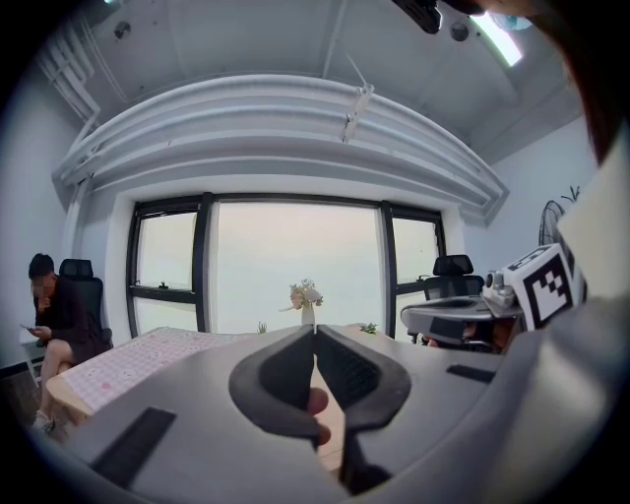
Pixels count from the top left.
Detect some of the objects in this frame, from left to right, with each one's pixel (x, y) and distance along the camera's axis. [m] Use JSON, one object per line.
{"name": "flower vase", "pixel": [307, 313], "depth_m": 0.756}
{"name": "small green plant", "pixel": [370, 329], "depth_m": 0.679}

